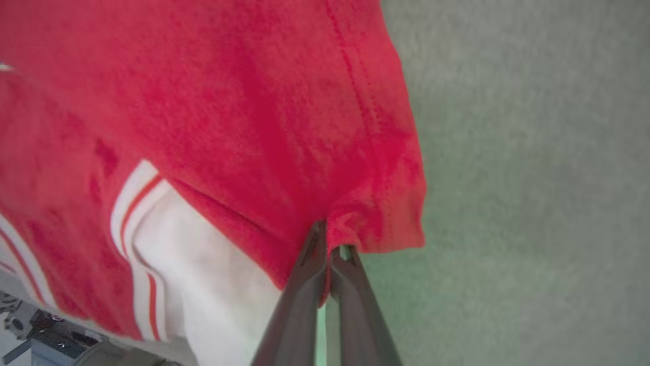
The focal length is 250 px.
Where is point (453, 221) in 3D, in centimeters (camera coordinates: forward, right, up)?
(11.2, 5.8, -1.8)

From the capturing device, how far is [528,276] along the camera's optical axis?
0.384 feet

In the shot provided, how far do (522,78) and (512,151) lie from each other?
0.029m

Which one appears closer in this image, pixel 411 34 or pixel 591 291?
pixel 411 34

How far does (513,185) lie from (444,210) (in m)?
0.031

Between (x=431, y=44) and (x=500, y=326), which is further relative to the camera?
(x=500, y=326)

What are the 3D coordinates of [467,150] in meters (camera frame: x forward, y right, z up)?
(0.103, 0.059, 0.013)

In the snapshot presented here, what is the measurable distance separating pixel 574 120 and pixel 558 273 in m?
0.072

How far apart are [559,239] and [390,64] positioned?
112mm

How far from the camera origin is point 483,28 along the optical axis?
0.302ft

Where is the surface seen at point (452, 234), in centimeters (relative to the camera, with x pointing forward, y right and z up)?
(11.3, 5.9, -2.3)

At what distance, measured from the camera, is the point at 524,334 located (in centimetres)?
12.5

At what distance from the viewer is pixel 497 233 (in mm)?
112

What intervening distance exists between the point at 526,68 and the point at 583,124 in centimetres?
3.6

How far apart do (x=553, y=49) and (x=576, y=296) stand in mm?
117

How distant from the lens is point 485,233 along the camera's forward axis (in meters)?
0.112

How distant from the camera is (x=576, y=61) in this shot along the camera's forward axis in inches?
3.72

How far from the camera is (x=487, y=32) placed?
9.3 centimetres

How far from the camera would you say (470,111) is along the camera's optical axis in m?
0.099

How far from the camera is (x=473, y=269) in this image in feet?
0.386
